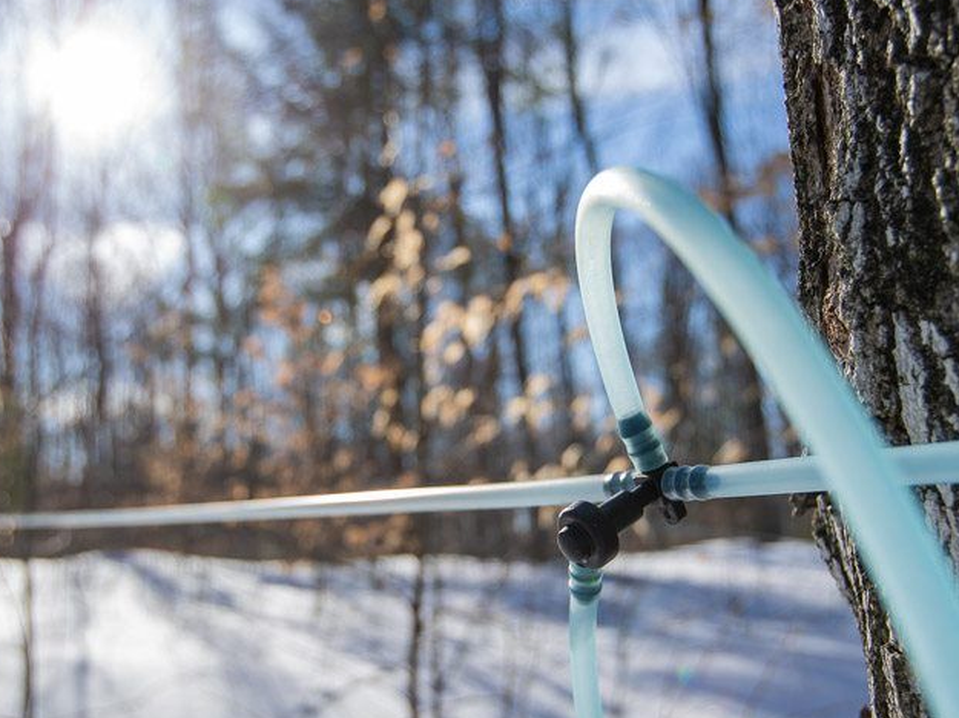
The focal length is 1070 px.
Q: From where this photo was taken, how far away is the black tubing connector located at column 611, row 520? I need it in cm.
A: 29.2 centimetres
